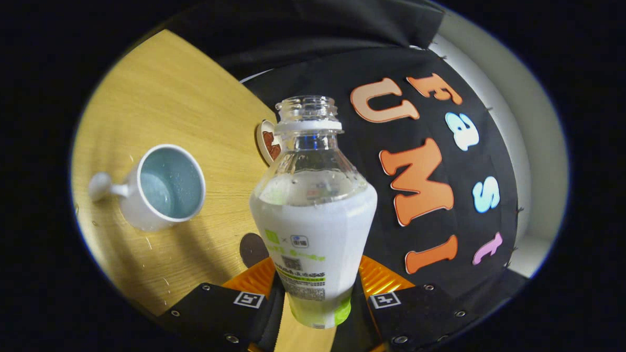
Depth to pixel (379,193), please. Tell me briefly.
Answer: The range from the camera to pixel (379,193) is 65.3 centimetres.
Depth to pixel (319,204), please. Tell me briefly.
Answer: The range from the camera to pixel (319,204) is 6.5 centimetres.
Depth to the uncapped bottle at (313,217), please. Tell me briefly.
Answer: The range from the camera to the uncapped bottle at (313,217) is 6.3 centimetres.
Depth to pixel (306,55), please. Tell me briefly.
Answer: The range from the camera to pixel (306,55) is 75.6 centimetres.
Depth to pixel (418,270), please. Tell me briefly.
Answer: The range from the camera to pixel (418,270) is 57.2 centimetres.
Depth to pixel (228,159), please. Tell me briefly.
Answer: The range from the camera to pixel (228,159) is 39.2 centimetres.
